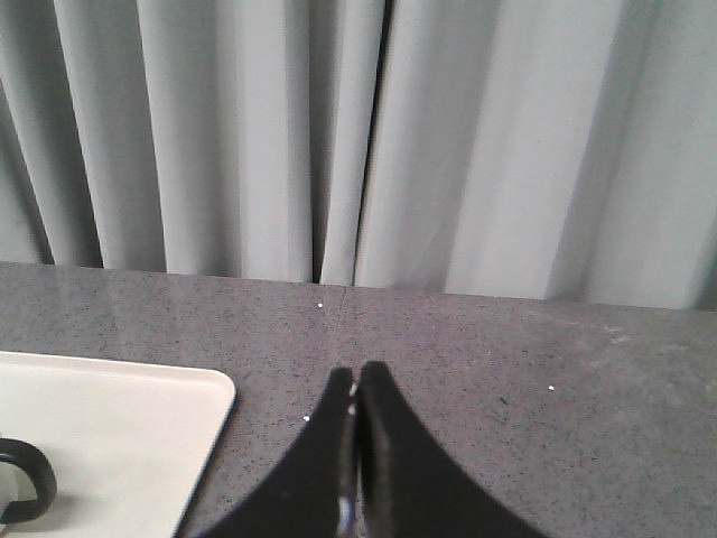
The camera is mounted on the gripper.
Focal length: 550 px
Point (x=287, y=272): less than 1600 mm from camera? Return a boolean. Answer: True
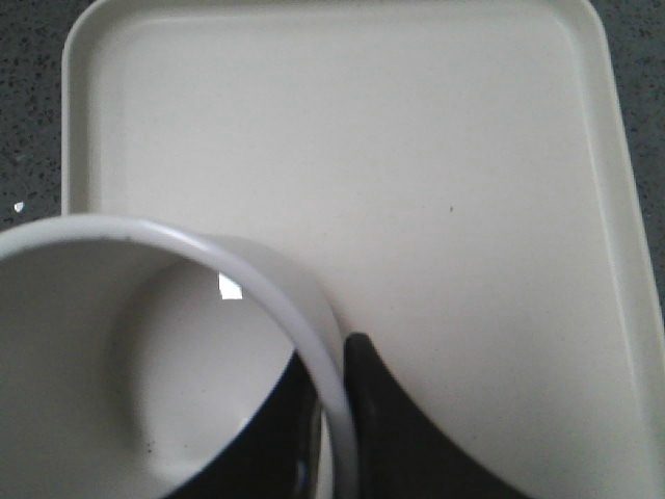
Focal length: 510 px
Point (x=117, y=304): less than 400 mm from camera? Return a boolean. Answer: True
